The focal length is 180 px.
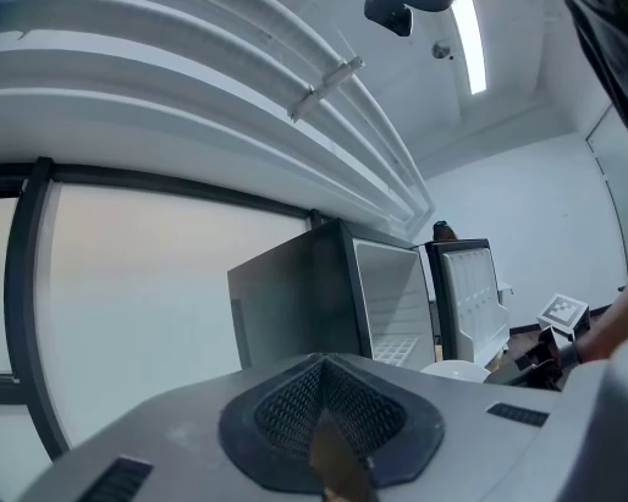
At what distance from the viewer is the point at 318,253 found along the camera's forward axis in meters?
0.226

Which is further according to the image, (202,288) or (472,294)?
(202,288)

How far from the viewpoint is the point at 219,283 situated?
2.782 ft

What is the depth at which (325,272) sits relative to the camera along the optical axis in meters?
0.217

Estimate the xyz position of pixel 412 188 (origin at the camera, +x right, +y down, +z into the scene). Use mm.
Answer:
(1097, -714, 1884)

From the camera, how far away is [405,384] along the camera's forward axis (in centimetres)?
6.4

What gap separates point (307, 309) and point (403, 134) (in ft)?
9.956

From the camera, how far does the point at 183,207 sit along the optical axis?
81.3 centimetres

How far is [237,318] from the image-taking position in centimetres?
38.4

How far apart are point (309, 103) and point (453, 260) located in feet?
2.884

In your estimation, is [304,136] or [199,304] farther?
[304,136]

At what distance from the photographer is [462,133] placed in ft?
6.922

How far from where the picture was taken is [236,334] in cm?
39.3

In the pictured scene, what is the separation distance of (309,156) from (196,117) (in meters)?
0.707

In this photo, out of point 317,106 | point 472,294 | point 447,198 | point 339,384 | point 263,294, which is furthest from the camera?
point 447,198

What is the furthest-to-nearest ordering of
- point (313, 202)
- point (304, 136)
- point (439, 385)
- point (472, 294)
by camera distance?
point (313, 202), point (304, 136), point (472, 294), point (439, 385)

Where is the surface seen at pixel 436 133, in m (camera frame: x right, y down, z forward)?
(1.873, -1.849, 2.289)

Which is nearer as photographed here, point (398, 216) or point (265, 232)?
point (265, 232)

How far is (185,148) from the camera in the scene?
0.644 m

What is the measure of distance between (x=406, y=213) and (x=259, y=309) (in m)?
2.592

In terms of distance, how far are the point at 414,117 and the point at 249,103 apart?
2.397 metres

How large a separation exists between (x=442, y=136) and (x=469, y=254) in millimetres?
2880

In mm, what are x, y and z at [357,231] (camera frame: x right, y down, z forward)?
(55, -25, 229)
